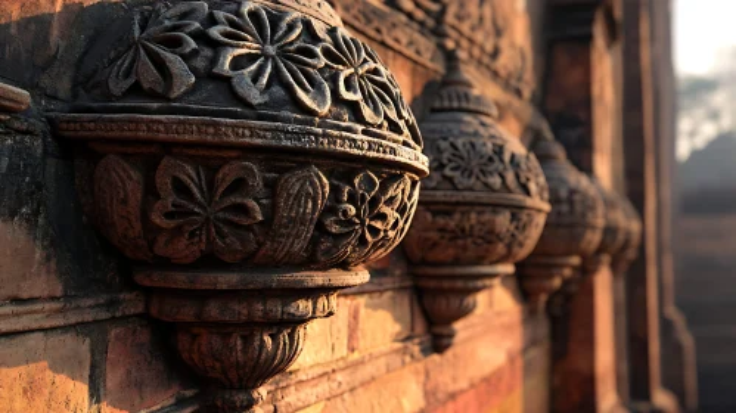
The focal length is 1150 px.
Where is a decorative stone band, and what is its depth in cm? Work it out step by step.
Location: (242, 134)
Opposite edges: (50, 117), (428, 161)
Apparent size = sqrt((428 - 50)^2 + (161 - 117)^2) = 381 px
Physical size: about 34.1 cm
Distance from the camera = focal length * physical size / apparent size = 1150 * 34.1 / 381 = 102.9 cm
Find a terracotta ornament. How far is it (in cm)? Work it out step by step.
Location: (469, 205)
Opposite edges: (443, 350), (455, 58)
Apparent size = sqrt((455 - 443)^2 + (350 - 58)^2) = 292 px
Physical size: about 39.6 cm
Distance from the camera = focal length * physical size / apparent size = 1150 * 39.6 / 292 = 156.0 cm
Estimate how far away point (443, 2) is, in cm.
172.5
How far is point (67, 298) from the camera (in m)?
1.042
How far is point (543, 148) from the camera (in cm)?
214.4
